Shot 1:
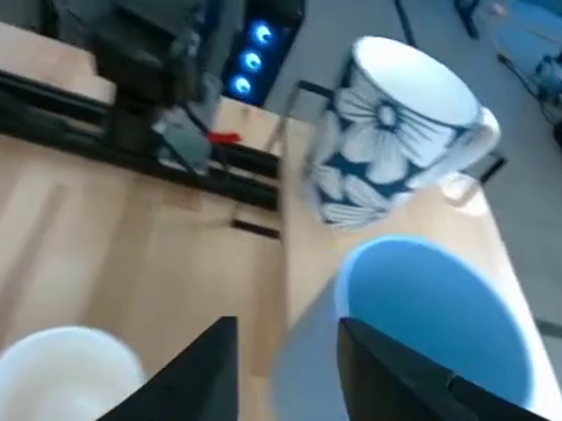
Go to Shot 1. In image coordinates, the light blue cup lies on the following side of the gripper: right.
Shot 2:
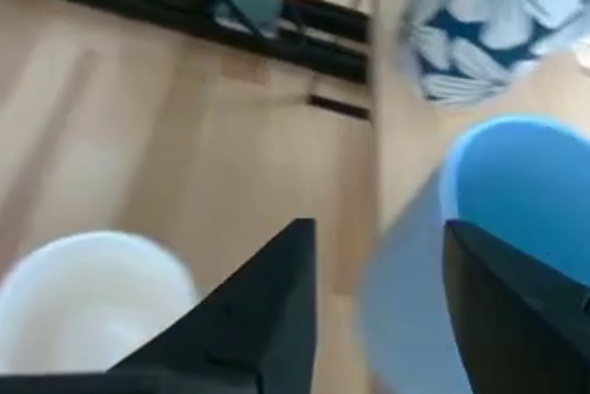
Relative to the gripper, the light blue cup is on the right.
